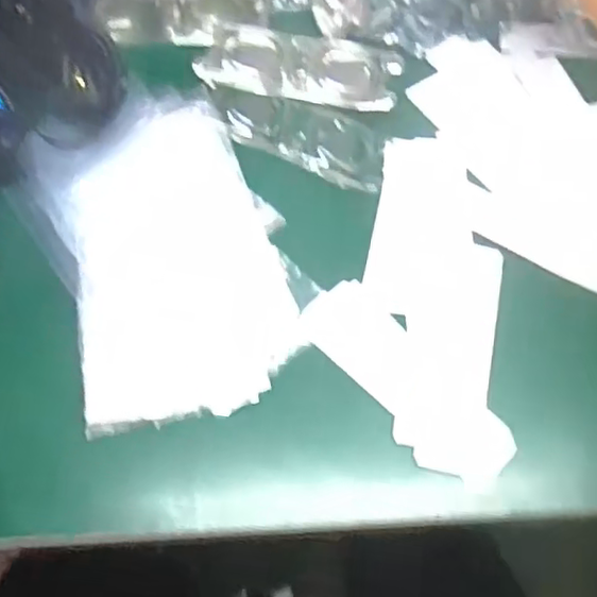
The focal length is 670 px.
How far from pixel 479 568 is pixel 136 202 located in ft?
1.374

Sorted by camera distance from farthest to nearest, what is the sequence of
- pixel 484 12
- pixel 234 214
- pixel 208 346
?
pixel 484 12, pixel 234 214, pixel 208 346

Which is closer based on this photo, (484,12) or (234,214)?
(234,214)

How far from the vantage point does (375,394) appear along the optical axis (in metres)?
0.384

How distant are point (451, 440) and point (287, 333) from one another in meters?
0.114

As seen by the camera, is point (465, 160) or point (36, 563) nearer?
point (465, 160)

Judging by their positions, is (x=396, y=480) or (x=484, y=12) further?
(x=484, y=12)

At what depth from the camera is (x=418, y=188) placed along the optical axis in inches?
17.93

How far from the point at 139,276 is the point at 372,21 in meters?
0.271

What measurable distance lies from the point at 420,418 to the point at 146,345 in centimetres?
16.8

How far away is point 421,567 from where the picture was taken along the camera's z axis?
0.591 metres

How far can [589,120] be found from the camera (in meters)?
0.471

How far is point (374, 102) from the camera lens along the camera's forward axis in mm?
480

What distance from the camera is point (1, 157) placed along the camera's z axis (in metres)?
0.475

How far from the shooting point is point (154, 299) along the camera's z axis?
1.397 ft

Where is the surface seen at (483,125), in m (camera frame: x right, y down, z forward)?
(0.136, -0.126, 0.482)

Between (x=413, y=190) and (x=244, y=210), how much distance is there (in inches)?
4.57

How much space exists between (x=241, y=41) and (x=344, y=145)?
0.123m

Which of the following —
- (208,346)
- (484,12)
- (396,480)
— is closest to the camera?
(396,480)

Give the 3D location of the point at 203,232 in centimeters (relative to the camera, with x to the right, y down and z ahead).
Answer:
(-6.3, -4.4, 45.0)

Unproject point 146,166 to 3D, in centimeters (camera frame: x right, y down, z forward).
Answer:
(-10.9, -9.5, 48.4)

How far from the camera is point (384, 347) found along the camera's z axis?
398 mm

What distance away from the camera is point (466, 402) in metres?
0.378
